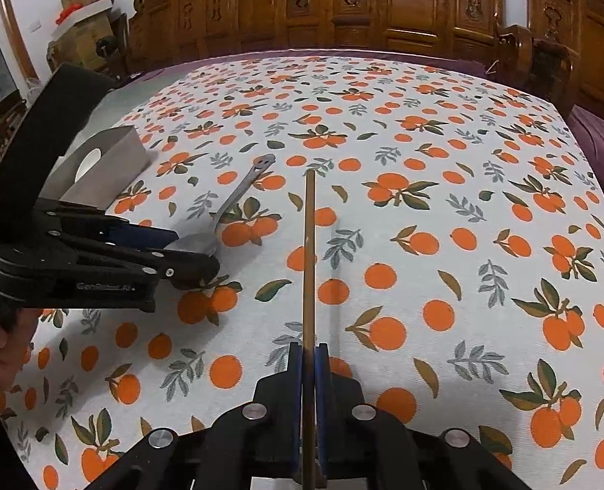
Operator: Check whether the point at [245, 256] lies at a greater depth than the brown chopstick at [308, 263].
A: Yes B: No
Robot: A: Yes
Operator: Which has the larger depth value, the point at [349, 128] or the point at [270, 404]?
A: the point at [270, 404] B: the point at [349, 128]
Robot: B: the point at [349, 128]
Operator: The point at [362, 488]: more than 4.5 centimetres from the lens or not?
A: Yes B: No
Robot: A: Yes
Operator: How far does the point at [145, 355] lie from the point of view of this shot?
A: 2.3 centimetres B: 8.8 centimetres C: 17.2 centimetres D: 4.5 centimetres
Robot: C: 17.2 centimetres
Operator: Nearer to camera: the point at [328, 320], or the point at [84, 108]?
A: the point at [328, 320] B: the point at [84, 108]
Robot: B: the point at [84, 108]
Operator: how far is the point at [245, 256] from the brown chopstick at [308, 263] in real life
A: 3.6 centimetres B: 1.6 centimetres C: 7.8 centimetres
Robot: C: 7.8 centimetres
